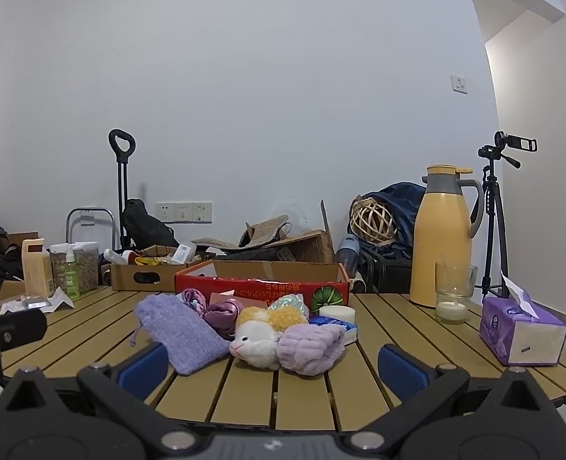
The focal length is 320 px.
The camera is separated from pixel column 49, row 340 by 39 cm.
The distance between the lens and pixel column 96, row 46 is 130 cm.
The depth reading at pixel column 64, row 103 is 131 cm.
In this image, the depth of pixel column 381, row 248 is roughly 115 cm.
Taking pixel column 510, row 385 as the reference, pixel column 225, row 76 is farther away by 126 cm.
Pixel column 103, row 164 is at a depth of 133 cm.
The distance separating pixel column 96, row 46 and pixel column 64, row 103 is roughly 34 cm.
